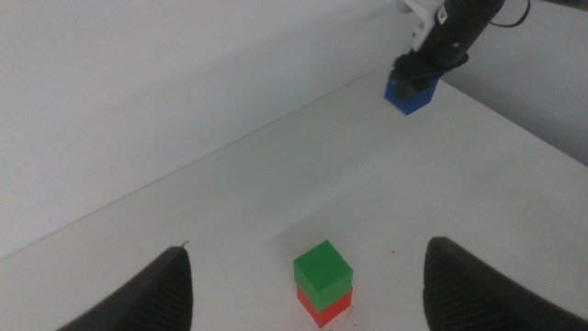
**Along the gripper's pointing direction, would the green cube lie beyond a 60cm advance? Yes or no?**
no

